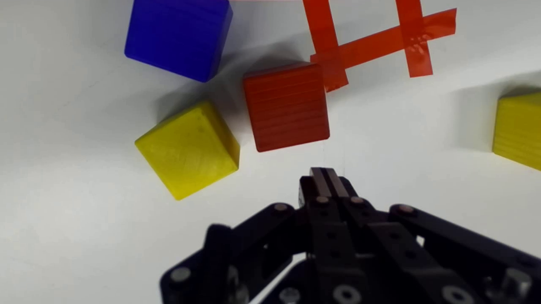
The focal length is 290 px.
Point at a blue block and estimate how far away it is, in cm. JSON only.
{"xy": [179, 28], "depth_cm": 16.4}
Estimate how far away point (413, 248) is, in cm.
8.8
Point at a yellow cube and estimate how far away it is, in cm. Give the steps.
Location: (188, 148)
Edge pixels: (170, 117), (211, 183)
Size in the image = √((211 − 170)² + (183 − 117)²) = 78 px
True size ≈ 5.0 cm
Distance = focal length × true size / size in the image = 290 × 5.0 / 78 = 18.6 cm
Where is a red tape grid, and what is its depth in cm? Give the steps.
Location: (404, 37)
Edge pixels: (316, 53), (454, 30)
Size in the image = √((454 − 316)² + (53 − 30)²) = 140 px
True size ≈ 10.8 cm
Distance = focal length × true size / size in the image = 290 × 10.8 / 140 = 22.4 cm
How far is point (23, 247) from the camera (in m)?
0.255
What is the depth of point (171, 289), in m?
0.081
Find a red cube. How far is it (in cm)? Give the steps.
Location: (284, 89)
Edge pixels: (280, 67), (295, 144)
Size in the image = √((295 − 280)² + (144 − 67)²) = 78 px
True size ≈ 5.0 cm
Distance = focal length × true size / size in the image = 290 × 5.0 / 78 = 18.6 cm
